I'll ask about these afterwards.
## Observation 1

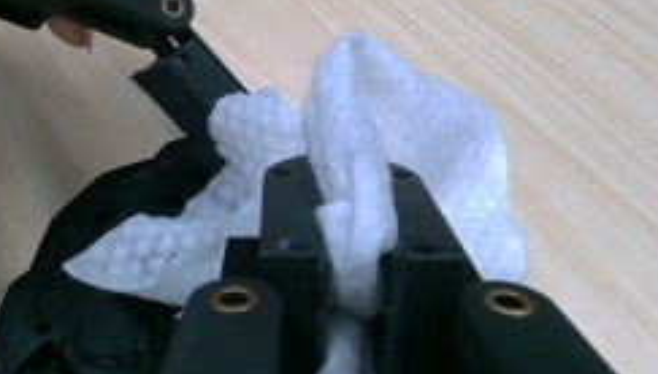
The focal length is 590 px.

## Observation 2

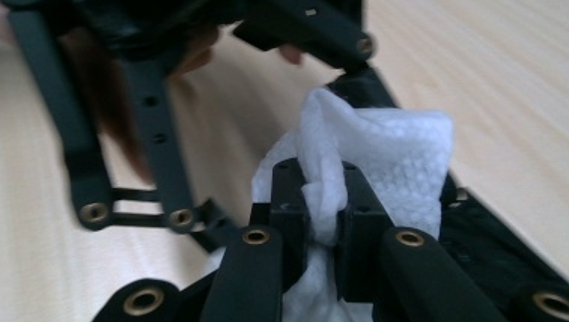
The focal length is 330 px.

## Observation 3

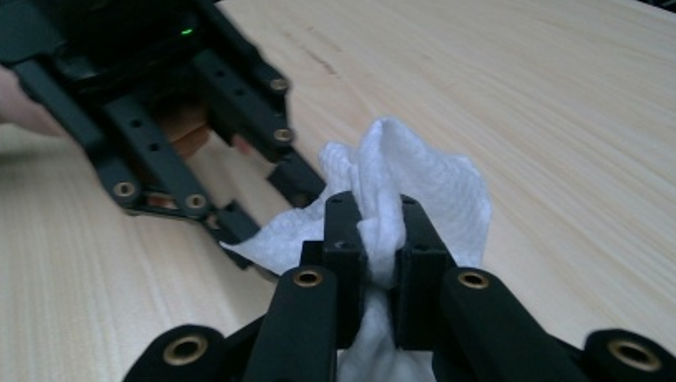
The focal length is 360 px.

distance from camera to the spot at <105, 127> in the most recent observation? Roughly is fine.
12 centimetres from the camera.
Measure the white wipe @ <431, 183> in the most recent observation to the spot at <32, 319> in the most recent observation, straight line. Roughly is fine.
Roughly 20 centimetres in a straight line.
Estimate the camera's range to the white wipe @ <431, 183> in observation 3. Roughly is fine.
Around 11 centimetres.
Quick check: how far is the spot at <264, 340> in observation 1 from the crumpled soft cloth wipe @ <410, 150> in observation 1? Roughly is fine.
About 6 centimetres, straight-line.
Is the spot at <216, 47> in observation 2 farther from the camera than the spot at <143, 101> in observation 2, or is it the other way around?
The spot at <216, 47> in observation 2 is further away.
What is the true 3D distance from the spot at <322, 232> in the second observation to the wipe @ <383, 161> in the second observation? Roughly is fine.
Looks like 3 centimetres.
